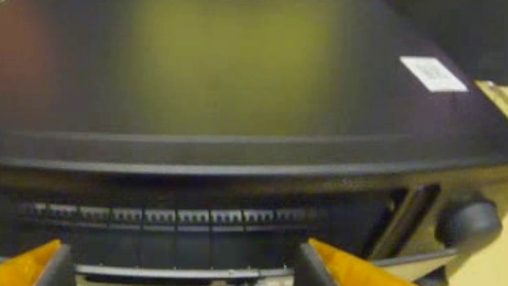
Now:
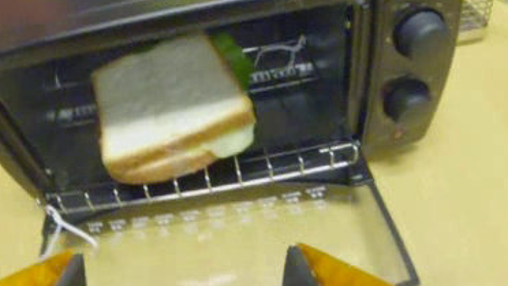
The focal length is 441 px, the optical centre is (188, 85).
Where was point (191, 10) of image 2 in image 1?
[199, 168]
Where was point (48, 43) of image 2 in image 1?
out of view
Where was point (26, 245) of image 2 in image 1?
out of view
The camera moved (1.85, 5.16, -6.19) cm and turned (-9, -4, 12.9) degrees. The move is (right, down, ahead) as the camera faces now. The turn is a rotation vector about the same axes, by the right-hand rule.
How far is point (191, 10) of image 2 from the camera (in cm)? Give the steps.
Same point in image 1: (199, 168)
Lens distortion: too large to triangulate
Estimated depth ≈ 22.5 cm
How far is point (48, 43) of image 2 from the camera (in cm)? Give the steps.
Same point in image 1: out of view, so can't triangulate
Estimated depth ≈ 22.9 cm
